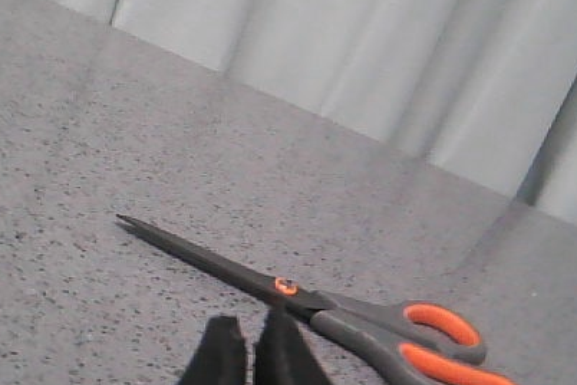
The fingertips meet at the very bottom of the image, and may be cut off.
How much left-right adjustment before the fingers are lined up with the scissors at (368, 331)? Tell me briefly.
Answer: Should be 5.2 centimeters to the right.
How much farther forward along the gripper's axis is the scissors at (368, 331) than the fingertips? Tell me briefly.
Answer: The scissors at (368, 331): 16.4 centimeters.
